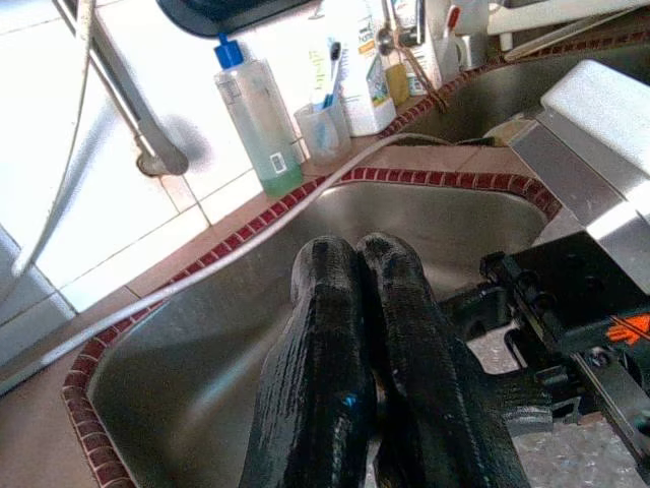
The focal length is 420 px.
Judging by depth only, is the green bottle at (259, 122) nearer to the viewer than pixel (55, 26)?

No.

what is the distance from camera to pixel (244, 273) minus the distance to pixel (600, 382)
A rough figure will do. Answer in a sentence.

It's 381 mm deeper.

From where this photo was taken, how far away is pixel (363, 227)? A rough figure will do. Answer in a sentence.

It's 572 mm away.

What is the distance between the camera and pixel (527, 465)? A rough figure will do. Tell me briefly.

Roughly 168 mm.

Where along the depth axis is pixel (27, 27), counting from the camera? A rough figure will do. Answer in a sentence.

I'd estimate 400 mm.

